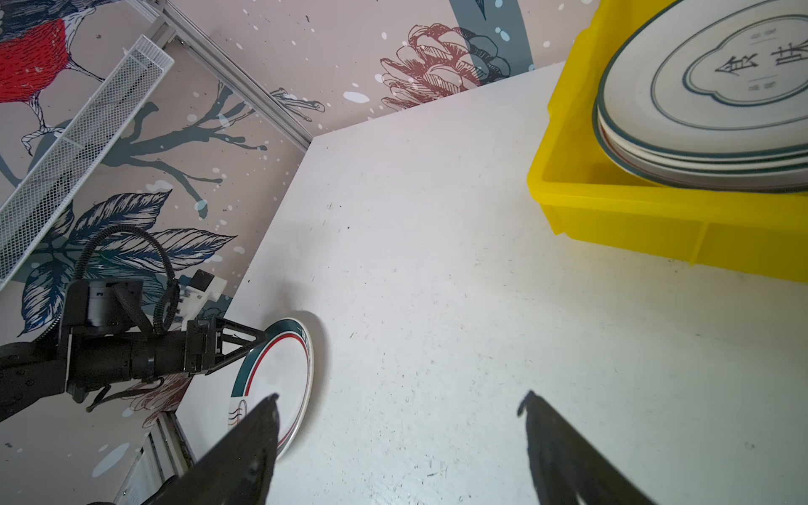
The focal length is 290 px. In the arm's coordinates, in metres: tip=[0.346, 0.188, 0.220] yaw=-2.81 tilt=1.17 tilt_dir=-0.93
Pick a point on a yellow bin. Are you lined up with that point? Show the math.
Yellow bin: pixel (688, 225)
Where the gripper would land if lowered straight down: (543, 437)
Offset right in the picture ≈ 0.131 m
Offset up in the picture ≈ 0.101 m
Picture right, in the arm's axes = (cos(yaw), sin(yaw)) = (cos(-2.81), sin(-2.81)) = (-0.946, -0.326)
Picture up, in the arm's axes = (-sin(yaw), cos(yaw)) = (0.326, -0.946)
Move = offset right · picture right + offset up · picture up = 0.131 · (-0.946, -0.326) + 0.101 · (0.326, -0.946) = (-0.091, -0.138) m
Target = tip + move = (0.346, 0.188) + (-0.091, -0.138) = (0.255, 0.050) m
Distance to move = √((-0.091)² + (-0.138)²) = 0.165 m
Lined up (within 0.02 m)? 0.165 ≥ 0.02, so no
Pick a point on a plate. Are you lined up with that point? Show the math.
Plate: pixel (276, 369)
Where the gripper would land if lowered straight down: (543, 437)
Offset right in the picture ≈ -0.386 m
Offset up in the picture ≈ 0.101 m
Picture right, in the arm's axes = (cos(yaw), sin(yaw)) = (cos(-2.81), sin(-2.81)) = (-0.946, -0.326)
Picture up, in the arm's axes = (-sin(yaw), cos(yaw)) = (0.326, -0.946)
Move = offset right · picture right + offset up · picture up = -0.386 · (-0.946, -0.326) + 0.101 · (0.326, -0.946) = (0.398, 0.030) m
Target = tip + move = (0.346, 0.188) + (0.398, 0.030) = (0.744, 0.218) m
Distance to move = √(0.398² + 0.030²) = 0.399 m
Lined up (within 0.02 m)? 0.399 ≥ 0.02, so no
